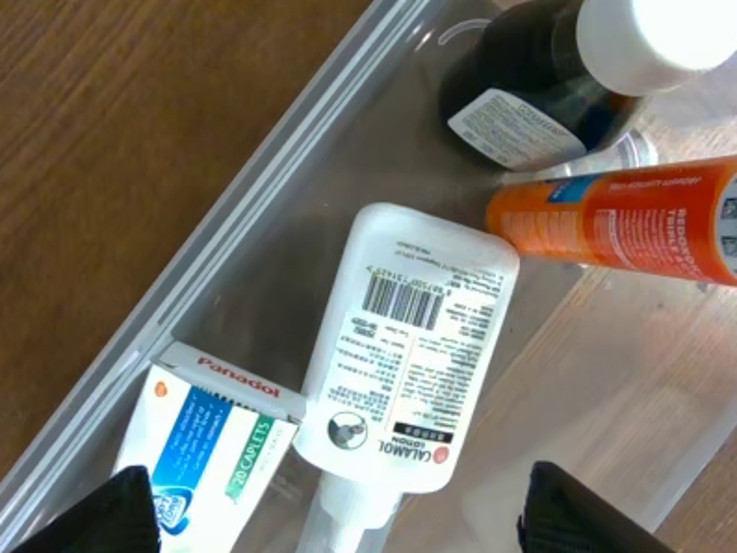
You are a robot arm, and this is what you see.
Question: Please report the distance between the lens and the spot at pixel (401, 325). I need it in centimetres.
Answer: 20.4 cm

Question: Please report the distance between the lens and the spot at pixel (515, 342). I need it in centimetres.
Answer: 24.9 cm

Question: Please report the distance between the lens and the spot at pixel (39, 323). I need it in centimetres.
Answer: 22.4 cm

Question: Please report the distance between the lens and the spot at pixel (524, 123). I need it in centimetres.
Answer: 18.2 cm

